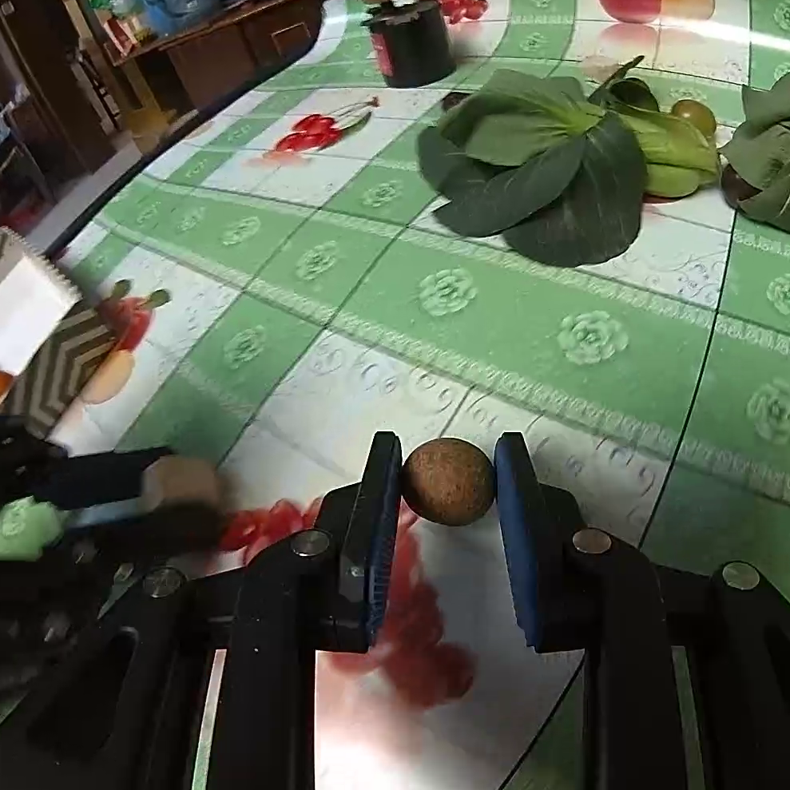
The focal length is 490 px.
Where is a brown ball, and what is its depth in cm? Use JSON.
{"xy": [447, 482], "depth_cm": 10.9}
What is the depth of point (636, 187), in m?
0.186
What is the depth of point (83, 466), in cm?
12.8
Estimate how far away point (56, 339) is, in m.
0.186
